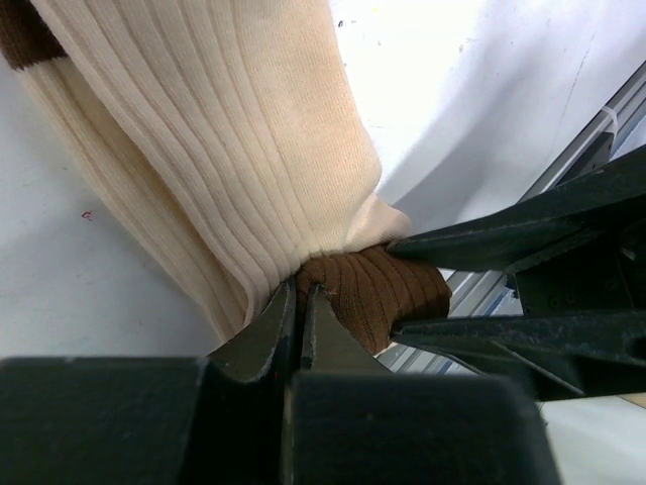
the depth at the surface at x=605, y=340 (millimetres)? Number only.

125

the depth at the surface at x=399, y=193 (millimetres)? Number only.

193

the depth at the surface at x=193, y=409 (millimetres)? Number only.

34

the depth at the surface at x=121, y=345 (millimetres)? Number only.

120

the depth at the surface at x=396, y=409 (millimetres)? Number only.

32

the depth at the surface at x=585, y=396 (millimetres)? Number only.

153

